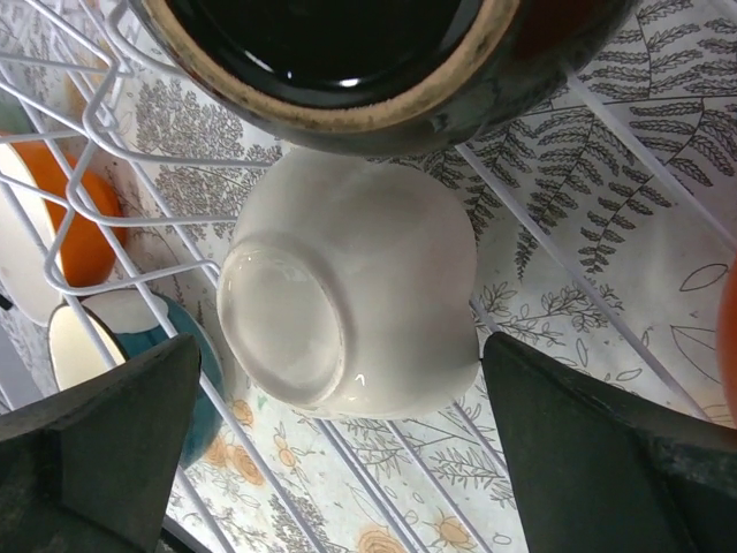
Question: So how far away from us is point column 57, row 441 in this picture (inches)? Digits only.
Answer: 2.9

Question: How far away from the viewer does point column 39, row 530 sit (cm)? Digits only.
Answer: 6.9

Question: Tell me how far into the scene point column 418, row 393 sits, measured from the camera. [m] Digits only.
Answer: 0.138

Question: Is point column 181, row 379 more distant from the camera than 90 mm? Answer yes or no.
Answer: Yes

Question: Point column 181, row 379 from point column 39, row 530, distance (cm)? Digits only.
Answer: 6.1

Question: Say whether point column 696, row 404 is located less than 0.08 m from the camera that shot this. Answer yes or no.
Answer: No

